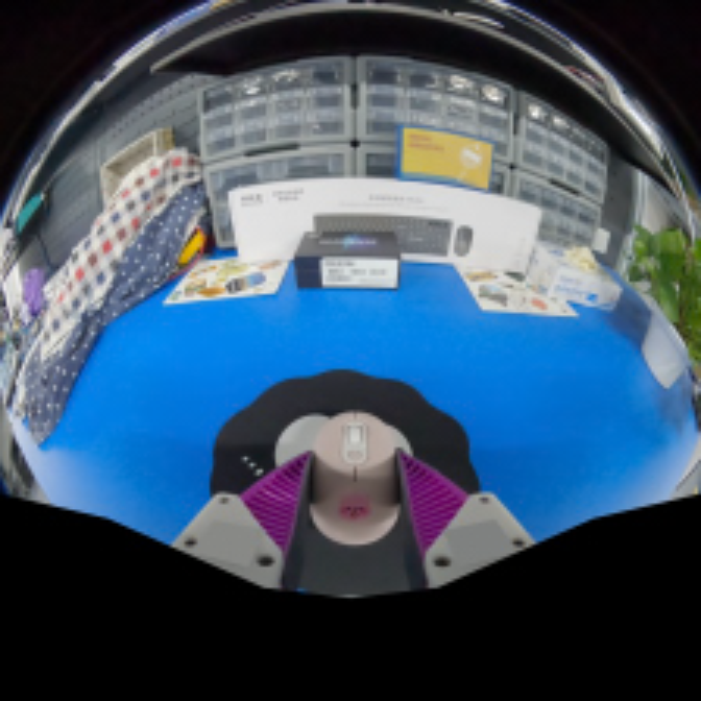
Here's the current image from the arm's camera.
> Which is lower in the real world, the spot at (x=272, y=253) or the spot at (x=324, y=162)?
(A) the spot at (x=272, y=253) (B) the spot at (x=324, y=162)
A
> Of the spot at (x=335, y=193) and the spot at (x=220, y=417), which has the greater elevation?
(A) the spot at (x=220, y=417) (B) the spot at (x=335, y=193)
B
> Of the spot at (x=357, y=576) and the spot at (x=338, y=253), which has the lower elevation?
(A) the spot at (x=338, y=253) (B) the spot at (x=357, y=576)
B
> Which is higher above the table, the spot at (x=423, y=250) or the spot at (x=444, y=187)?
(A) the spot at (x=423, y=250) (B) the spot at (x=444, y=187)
B
